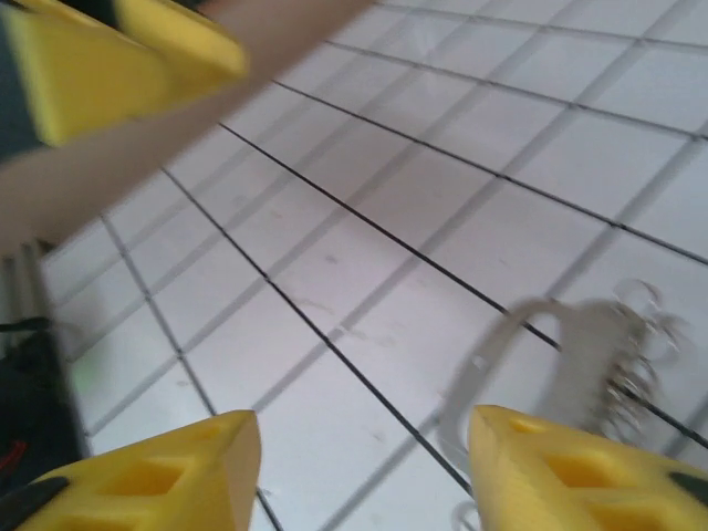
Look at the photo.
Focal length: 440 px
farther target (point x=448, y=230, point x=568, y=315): Point x=448, y=230
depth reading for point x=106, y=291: 47.4 centimeters
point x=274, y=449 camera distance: 29.6 centimeters
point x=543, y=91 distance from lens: 41.4 centimeters
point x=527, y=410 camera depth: 25.5 centimeters
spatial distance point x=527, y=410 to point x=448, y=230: 15.4 centimeters
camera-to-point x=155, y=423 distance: 34.6 centimeters
